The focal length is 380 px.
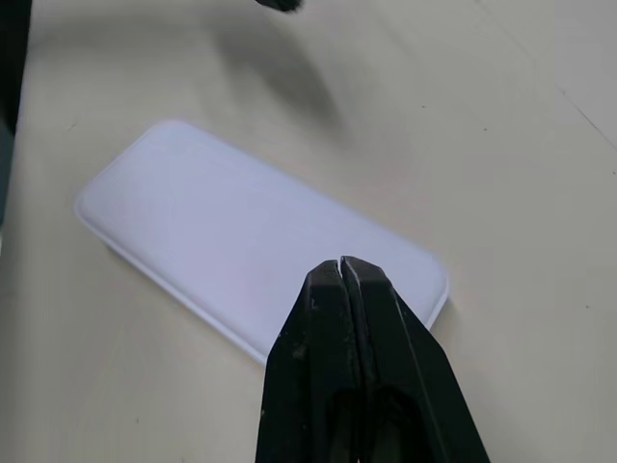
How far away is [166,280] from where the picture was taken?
0.645 ft

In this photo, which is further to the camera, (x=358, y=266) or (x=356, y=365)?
(x=358, y=266)

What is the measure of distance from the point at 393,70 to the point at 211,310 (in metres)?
0.213

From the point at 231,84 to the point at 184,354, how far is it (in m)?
0.193

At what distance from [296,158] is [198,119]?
3.09 inches

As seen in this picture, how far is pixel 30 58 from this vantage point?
0.322 m

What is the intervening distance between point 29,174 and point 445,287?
0.896 feet

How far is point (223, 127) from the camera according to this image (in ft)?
0.832

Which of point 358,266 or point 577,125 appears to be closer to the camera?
point 358,266

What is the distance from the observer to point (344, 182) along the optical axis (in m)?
0.223

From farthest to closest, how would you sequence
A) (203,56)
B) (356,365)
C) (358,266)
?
(203,56) > (358,266) > (356,365)

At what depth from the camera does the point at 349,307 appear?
7.0 cm

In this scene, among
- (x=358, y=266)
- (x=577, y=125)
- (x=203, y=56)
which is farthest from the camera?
(x=203, y=56)

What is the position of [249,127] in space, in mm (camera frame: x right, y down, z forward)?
(-36, -69, 253)

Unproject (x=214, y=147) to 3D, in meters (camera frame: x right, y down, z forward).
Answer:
(-0.056, -0.053, 0.239)

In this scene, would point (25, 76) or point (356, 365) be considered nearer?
point (356, 365)

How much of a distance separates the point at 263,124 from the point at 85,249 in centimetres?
13.3

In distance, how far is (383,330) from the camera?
65 mm

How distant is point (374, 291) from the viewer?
73 mm

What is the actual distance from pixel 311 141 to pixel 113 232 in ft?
0.428

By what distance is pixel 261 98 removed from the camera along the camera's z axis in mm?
267

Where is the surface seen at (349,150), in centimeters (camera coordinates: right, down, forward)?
(2.9, -5.1, 23.8)

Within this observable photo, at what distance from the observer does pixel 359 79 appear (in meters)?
0.273
